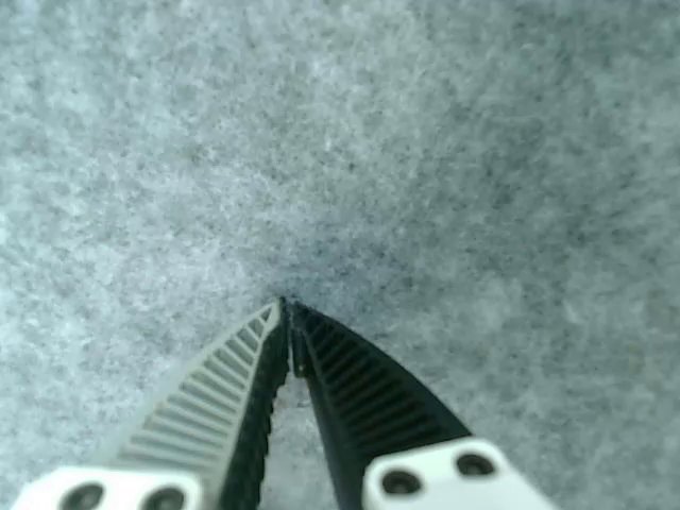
In camera coordinates, the spot at pixel (177, 220) has a depth of 147 mm.
In this image, the depth of the spot at pixel (344, 306) is roughly 158 mm.
In the real scene, the spot at pixel (80, 259) and the spot at pixel (543, 157) are separated by 144 mm, point to point.
Seen from the camera, the spot at pixel (32, 345) lies at a depth of 163 mm.
Judging by eye, the spot at pixel (543, 157) is 142 mm from the camera.
The distance from the camera to the spot at pixel (477, 231) is 150 mm.
